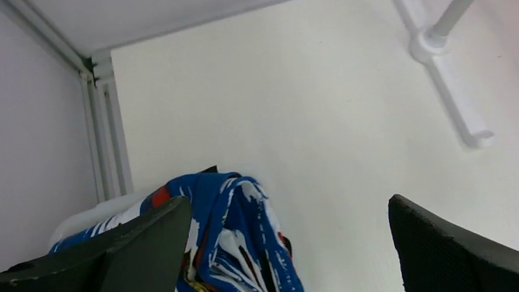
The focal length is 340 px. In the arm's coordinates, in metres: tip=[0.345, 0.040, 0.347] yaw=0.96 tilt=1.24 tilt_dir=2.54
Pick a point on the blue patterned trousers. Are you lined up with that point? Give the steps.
Blue patterned trousers: pixel (236, 247)
Where the gripper would land, going straight down: (301, 264)
Error right in the picture ~ -0.056 m
Error up in the picture ~ 0.003 m
Picture right, in the arm's axes = (cos(yaw), sin(yaw)) = (cos(0.96), sin(0.96)) = (0.574, 0.819)
Picture up, in the arm's axes = (-sin(yaw), cos(yaw)) = (-0.819, 0.574)
Move = error right * picture right + error up * picture up = -0.056 * (0.574, 0.819) + 0.003 * (-0.819, 0.574) = (-0.035, -0.044) m
Target = tip + move = (0.345, 0.040) + (-0.035, -0.044) = (0.310, -0.004) m
Length of the move = sqrt((-0.035)**2 + (-0.044)**2) = 0.056 m
Lined up (within 0.02 m)? 0.056 >= 0.02, so no
